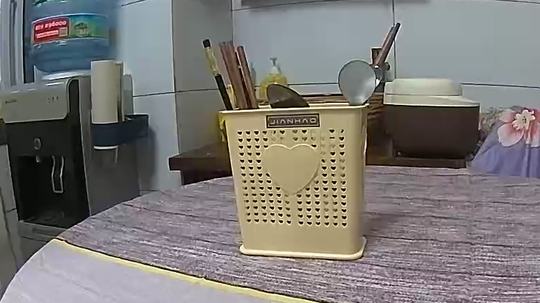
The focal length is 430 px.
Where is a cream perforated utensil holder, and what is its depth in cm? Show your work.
Location: (298, 163)
Edges: (295, 110), (295, 256)
Size in pixels = 256 - 110 = 146 px
Actual size ≈ 15.1 cm
Distance = focal length * actual size / size in pixels = 430 * 15.1 / 146 = 44.5 cm
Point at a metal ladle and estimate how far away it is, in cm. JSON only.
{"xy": [359, 76], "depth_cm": 38.6}
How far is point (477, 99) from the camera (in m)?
1.339
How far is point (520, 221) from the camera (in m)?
0.503
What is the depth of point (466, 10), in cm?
127.0
